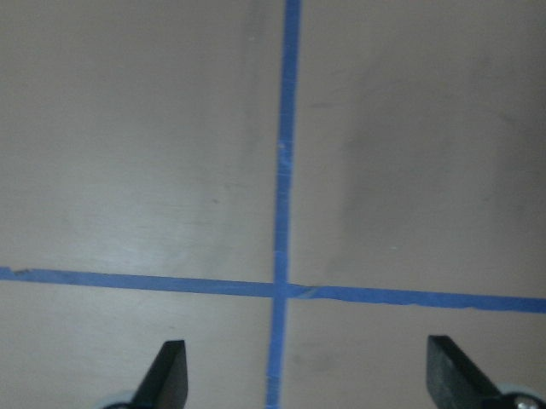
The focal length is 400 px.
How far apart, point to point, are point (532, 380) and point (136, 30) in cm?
Approx. 34.2 cm
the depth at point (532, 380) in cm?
Approx. 26.0 cm
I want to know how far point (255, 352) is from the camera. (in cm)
Approx. 27.4 cm
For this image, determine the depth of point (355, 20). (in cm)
Approx. 23.5 cm
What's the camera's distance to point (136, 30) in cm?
Approx. 24.7 cm
